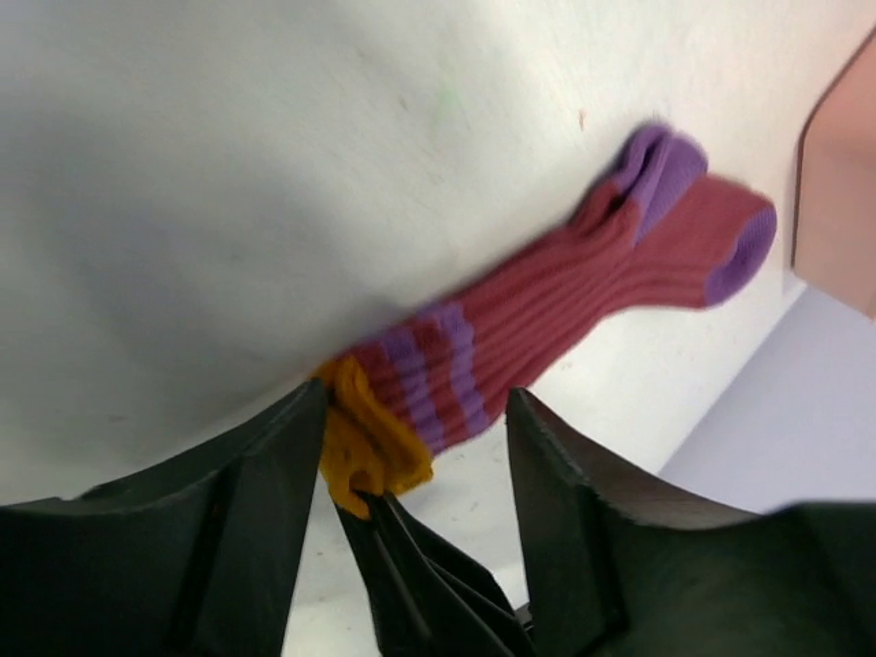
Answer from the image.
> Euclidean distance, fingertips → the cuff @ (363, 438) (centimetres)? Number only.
3.0
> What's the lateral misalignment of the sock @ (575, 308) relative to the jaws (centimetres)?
6.4 to the right
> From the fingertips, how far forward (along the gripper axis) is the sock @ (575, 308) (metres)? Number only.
0.071
